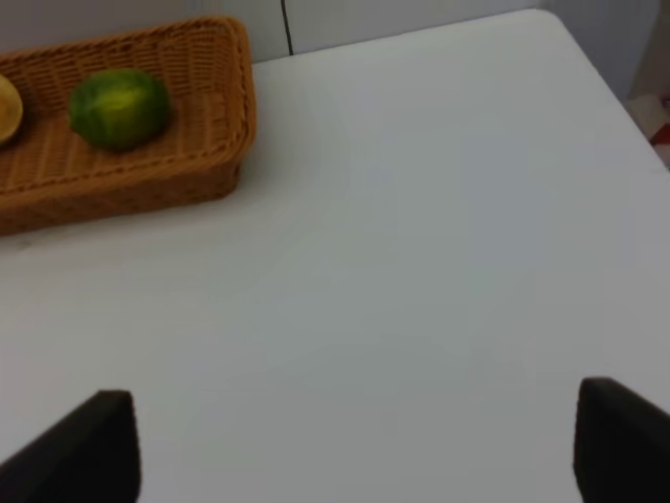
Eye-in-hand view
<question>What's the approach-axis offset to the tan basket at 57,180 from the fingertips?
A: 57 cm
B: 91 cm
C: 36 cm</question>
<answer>C</answer>
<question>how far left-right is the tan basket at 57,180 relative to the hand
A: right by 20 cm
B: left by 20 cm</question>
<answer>B</answer>
